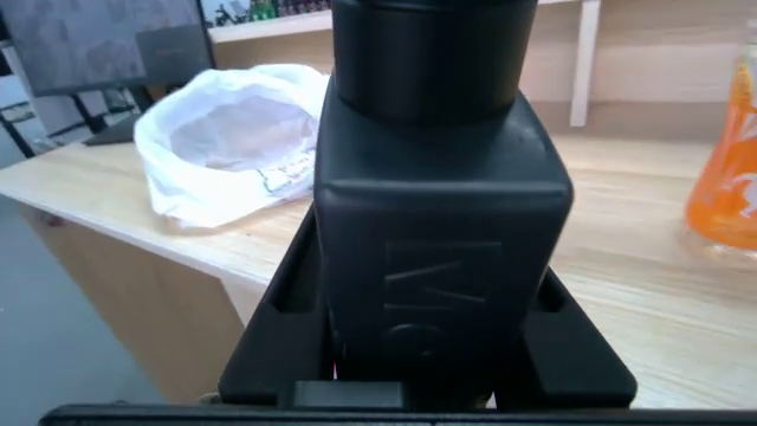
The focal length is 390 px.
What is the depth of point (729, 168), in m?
0.265
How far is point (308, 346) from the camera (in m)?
0.073
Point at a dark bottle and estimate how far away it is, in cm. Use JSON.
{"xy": [445, 189], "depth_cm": 5.4}
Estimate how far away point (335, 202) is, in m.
0.054
